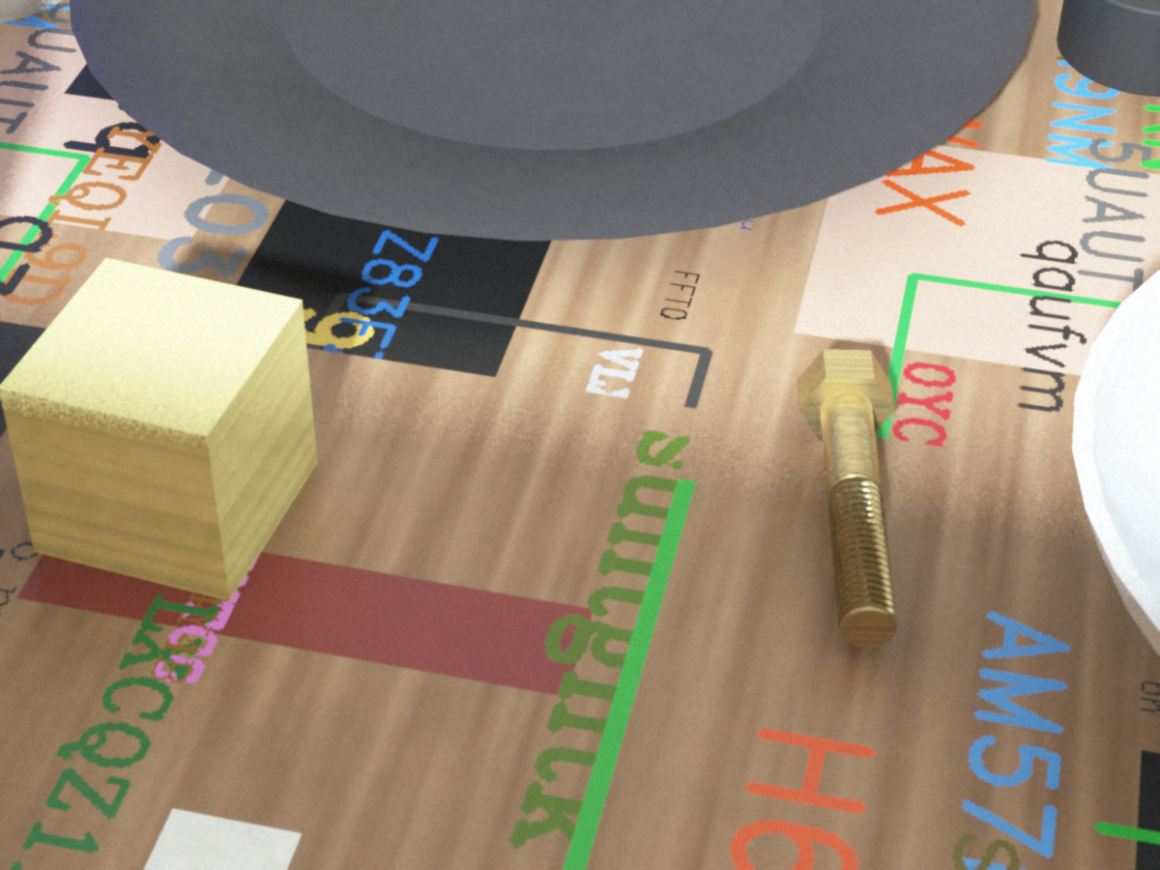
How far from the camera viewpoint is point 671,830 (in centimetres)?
34.5

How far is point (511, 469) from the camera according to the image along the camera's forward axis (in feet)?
1.343

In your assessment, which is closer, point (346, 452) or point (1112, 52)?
point (346, 452)

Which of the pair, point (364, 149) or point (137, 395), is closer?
point (137, 395)

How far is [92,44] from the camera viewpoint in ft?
1.620

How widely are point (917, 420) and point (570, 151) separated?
10.8cm

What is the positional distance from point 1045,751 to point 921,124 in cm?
16.6

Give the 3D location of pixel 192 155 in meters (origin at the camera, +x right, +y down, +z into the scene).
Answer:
(-0.082, -0.059, 0.461)

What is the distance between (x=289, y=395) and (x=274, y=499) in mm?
19

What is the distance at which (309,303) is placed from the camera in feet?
1.467

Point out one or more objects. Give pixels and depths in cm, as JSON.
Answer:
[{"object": "cube", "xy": [162, 426], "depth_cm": 35.9}]

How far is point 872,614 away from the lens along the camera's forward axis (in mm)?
366

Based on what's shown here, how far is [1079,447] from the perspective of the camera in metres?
0.351

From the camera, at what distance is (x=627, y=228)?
442mm

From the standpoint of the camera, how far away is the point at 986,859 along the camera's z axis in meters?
0.341

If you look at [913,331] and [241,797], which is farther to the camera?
[913,331]

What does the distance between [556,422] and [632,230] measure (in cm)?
4.8

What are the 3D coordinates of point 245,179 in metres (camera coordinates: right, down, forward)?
(-0.070, -0.053, 0.454)
